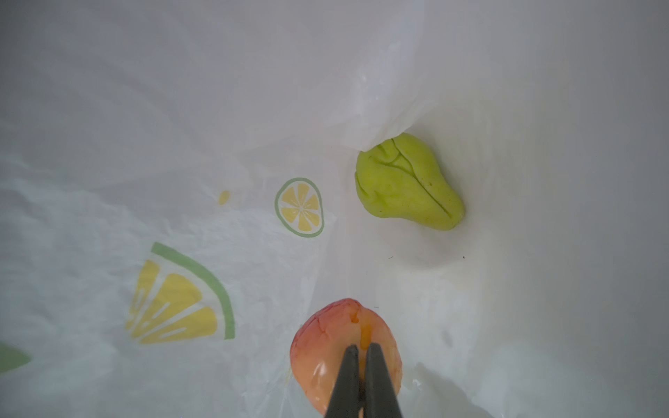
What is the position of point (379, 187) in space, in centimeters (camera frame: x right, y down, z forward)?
(2.7, -1.4, 16.3)

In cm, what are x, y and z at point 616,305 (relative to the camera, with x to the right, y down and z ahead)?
(11.1, 3.6, 9.4)

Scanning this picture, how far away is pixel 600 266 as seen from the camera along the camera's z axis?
97 millimetres

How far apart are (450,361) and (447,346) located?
0.033ft

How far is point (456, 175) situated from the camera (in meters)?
0.156

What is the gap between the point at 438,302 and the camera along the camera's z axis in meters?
0.183

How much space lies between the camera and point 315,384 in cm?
9.3

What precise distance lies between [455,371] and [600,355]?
0.095 metres

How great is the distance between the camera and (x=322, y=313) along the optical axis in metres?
0.108

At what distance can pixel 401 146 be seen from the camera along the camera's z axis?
15.5cm

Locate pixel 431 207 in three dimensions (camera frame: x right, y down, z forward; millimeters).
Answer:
(58, -1, 150)

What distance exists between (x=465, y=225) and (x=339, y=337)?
0.109 metres

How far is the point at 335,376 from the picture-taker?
0.087 m

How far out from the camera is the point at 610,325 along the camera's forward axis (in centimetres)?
9.6

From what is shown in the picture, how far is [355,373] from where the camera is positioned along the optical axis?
0.073 m

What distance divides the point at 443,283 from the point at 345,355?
0.121 m
